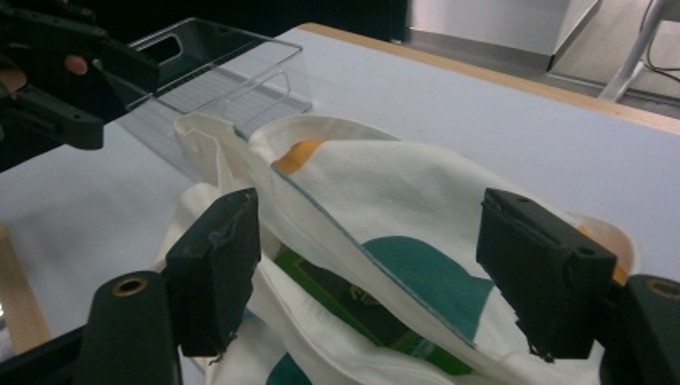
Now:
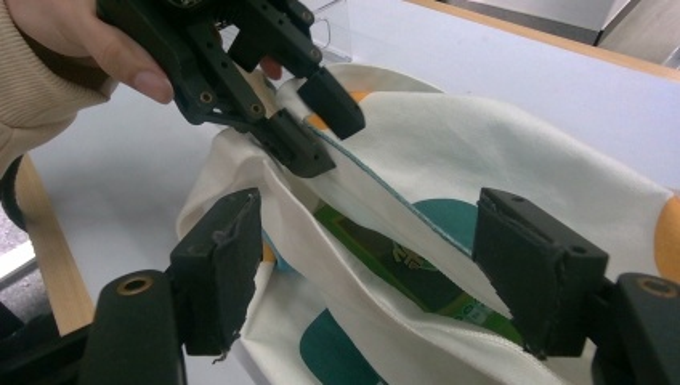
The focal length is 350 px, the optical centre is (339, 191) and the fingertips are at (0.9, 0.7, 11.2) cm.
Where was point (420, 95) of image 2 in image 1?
[368, 143]
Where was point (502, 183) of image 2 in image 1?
[445, 219]
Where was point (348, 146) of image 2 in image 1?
[306, 189]
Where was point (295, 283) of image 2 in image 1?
[260, 326]
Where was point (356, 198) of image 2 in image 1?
[312, 238]
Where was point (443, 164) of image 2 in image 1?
[391, 204]
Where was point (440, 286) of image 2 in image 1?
[391, 322]
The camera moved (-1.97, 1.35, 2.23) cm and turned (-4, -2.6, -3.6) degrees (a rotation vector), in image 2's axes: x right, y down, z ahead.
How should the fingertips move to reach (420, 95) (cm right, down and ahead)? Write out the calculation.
Same point in image 1: (368, 143)
Lens distortion: small
Corrected for the turn = (368, 143) rotated by (4, 2.6, 3.6) degrees = (388, 120)
Shift in x = 388 - 420 = -32 px
Pixels from centre = 388 - 339 = 49 px
Depth = (focal length * move right - pixels from centre * move ahead) / shift = (350 * (-1.97) - 49 * 2.23) / (-32) = (-689.5 - 109.27) / (-32) = -798.77 / (-32) = 25.0 cm
Right of the camera = (x - centre x) * depth / focal length = (420 - 339) * 25.0 / 350 = 5.8 cm
Down from the camera = (y - centre y) * depth / focal length = (95 - 191) * 25.0 / 350 = -6.9 cm
From the fingertips = (right, down, depth) - fingertips = (5.8, -6.9, 25.0) - (0.9, 0.7, 11.2) = (4.9, -7.6, 13.8) cm
Between the fingers? no
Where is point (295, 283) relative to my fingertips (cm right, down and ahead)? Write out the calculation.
Same point in image 1: (260, 326)
Lens distortion: small
Corrected for the turn = (260, 326) rotated by (4, 2.6, 3.6) degrees = (271, 293)
Shift in x = 271 - 295 = -24 px
Pixels from centre = 271 - 339 = -68 px
Depth = (focal length * move right - pixels from centre * move ahead) / shift = (350 * (-1.97) - (-68) * 2.23) / (-24) = (-689.5 - (-151.64)) / (-24) = -537.86 / (-24) = 22.4 cm
Right of the camera = (x - centre x) * depth / focal length = (295 - 339) * 22.4 / 350 = -2.8 cm
Down from the camera = (y - centre y) * depth / focal length = (283 - 191) * 22.4 / 350 = 5.9 cm
From the fingertips = (right, down, depth) - fingertips = (-2.8, 5.9, 22.4) - (0.9, 0.7, 11.2) = (-3.7, 5.2, 11.2) cm
Between the fingers? no
